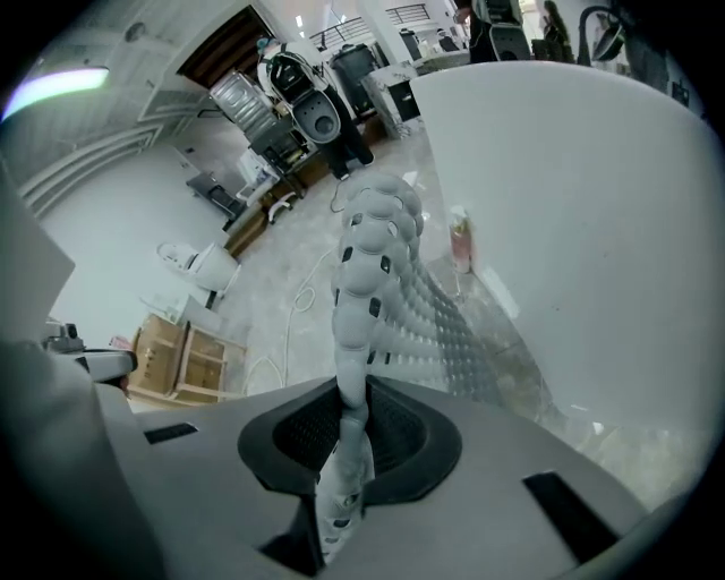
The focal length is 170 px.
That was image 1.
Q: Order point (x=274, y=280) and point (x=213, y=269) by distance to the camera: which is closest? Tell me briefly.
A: Point (x=274, y=280), I think.
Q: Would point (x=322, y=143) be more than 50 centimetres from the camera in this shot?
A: Yes.
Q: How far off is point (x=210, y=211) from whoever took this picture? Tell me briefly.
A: Depth: 250 centimetres.
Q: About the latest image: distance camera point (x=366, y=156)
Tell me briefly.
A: The depth is 151 centimetres.
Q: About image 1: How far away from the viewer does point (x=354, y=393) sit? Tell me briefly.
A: Looks like 9 centimetres.
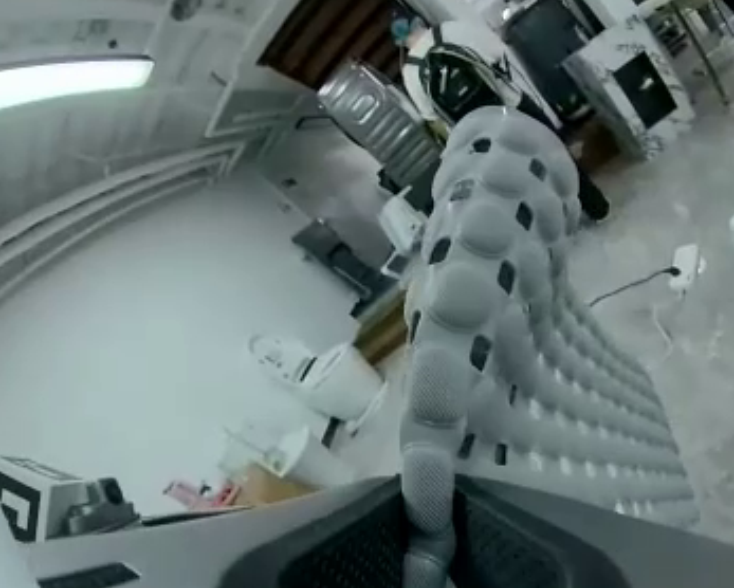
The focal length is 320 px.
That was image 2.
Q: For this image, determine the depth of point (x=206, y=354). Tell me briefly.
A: It's 259 centimetres away.
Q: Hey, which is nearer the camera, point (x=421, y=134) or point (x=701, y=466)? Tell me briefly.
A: Point (x=701, y=466) is in front.
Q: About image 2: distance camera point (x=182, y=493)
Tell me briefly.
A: I'd estimate 152 centimetres.
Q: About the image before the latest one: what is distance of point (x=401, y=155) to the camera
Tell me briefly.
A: Maybe 134 centimetres.
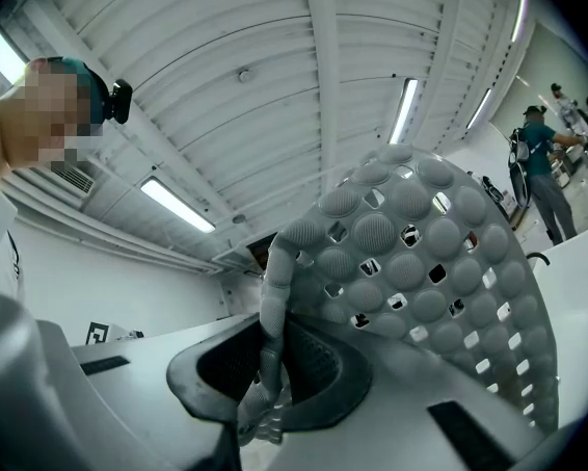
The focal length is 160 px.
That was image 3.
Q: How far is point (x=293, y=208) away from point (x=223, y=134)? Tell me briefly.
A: approx 210 centimetres
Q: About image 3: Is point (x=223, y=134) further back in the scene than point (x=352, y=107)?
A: No.
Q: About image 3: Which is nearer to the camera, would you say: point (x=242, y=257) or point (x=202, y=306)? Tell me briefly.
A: Point (x=202, y=306) is closest.
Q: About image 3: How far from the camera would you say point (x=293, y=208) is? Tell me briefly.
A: Point (x=293, y=208) sits about 334 centimetres away.
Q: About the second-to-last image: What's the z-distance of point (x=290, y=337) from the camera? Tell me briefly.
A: Around 321 centimetres.
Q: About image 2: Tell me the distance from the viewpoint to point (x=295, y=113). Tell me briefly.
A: The camera is 441 centimetres from point (x=295, y=113).
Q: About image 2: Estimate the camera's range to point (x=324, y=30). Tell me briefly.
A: It's roughly 289 centimetres from the lens.
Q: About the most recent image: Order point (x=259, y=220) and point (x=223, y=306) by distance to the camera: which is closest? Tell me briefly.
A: point (x=259, y=220)
